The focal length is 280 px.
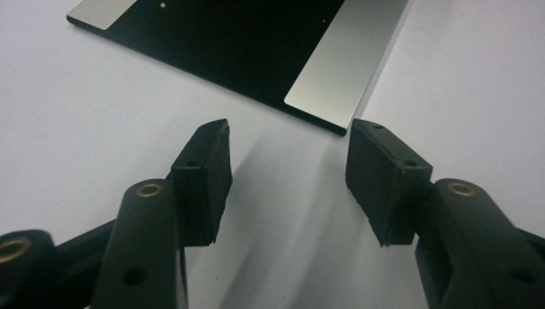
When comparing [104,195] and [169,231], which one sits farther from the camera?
[104,195]

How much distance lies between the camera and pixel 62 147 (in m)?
0.120

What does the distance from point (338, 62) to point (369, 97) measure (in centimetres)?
2.4

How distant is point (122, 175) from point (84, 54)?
7.8cm

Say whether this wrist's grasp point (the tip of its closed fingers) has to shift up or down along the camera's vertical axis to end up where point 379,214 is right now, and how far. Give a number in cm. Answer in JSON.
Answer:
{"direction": "down", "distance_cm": 2.2}

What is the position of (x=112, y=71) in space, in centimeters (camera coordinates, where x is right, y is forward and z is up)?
(-8.0, 13.8, 4.1)

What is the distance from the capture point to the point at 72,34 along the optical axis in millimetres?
151

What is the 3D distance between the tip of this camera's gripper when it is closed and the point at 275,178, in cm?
1.5

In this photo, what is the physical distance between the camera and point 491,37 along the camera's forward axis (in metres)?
0.138

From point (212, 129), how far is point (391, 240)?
0.203 ft

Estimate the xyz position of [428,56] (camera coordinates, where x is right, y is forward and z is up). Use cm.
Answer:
(7.5, 13.4, 4.8)

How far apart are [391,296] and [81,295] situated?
3.40 inches

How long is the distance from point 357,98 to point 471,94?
5.0cm

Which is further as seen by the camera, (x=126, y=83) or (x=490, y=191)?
(x=126, y=83)

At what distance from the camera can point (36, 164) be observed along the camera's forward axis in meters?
0.117

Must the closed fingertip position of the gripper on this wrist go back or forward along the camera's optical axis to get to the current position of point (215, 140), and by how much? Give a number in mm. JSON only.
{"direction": "back", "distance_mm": 26}

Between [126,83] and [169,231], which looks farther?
[126,83]

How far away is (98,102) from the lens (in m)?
0.130

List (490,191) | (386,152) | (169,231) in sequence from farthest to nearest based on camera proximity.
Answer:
(490,191), (386,152), (169,231)

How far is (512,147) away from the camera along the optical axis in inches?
4.39

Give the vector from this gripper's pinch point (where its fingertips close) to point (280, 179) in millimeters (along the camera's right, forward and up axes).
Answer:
(-1, 2, -14)

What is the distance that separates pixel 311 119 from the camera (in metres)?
0.121

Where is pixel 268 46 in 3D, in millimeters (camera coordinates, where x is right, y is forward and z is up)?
(-2, 138, 53)

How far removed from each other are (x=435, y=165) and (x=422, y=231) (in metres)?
0.050

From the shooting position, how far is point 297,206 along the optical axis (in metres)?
0.105

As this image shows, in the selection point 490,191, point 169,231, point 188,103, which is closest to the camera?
point 169,231

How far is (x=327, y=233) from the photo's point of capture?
0.327ft
